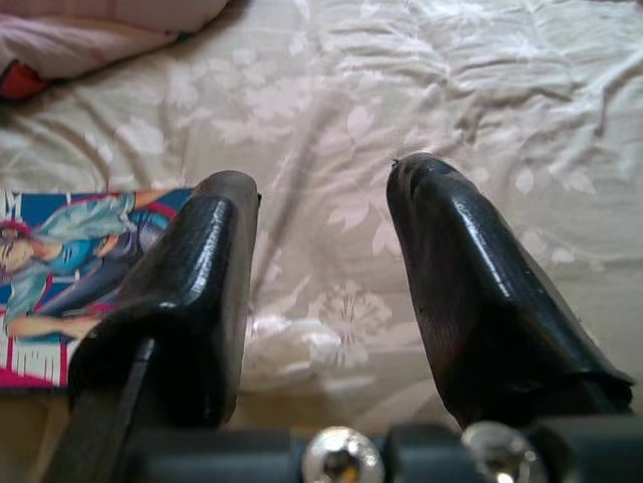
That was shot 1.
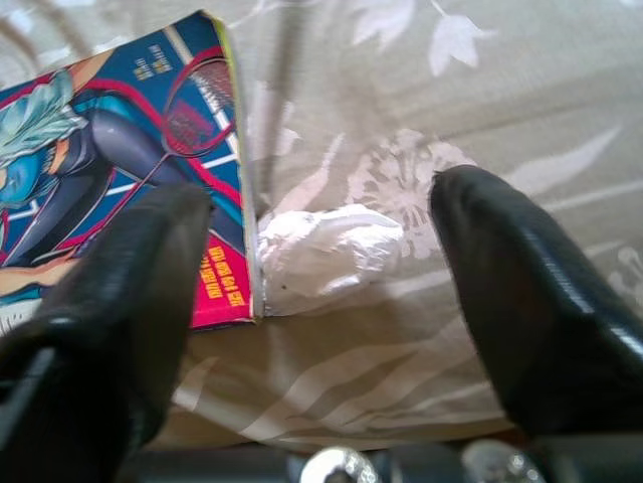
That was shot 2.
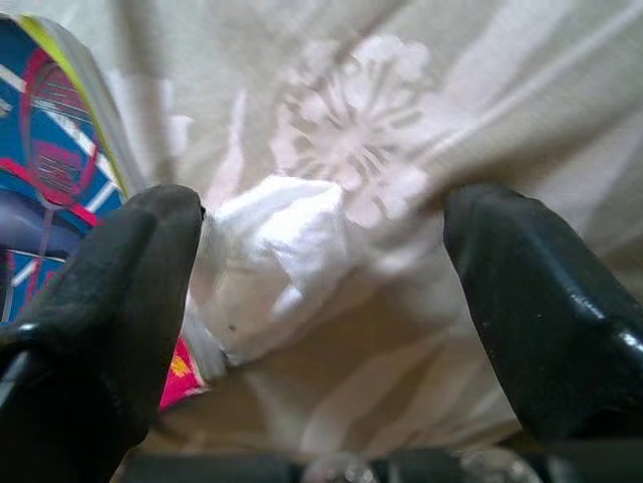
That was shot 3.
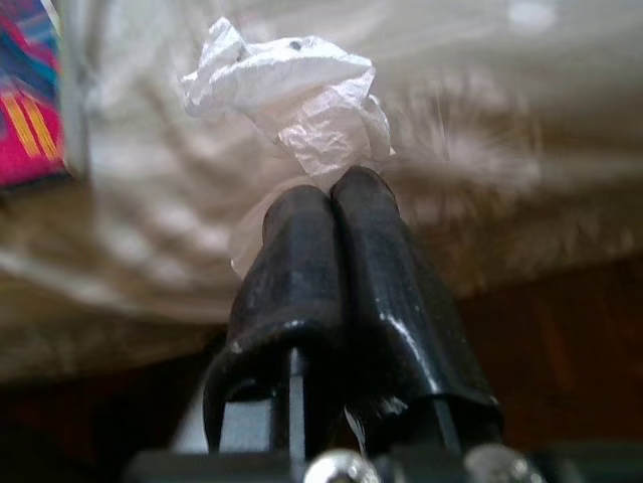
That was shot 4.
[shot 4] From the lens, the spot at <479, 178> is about 200 millimeters away.
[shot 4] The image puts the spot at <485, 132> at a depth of 191 millimeters.
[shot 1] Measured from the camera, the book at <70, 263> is 272 millimeters away.
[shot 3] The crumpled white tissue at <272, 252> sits 103 millimeters from the camera.
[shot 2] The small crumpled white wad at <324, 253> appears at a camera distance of 163 millimeters.
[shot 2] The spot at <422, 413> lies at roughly 177 millimeters from the camera.
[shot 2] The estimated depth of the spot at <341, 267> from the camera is 161 millimeters.
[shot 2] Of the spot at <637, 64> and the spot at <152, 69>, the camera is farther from the spot at <152, 69>.
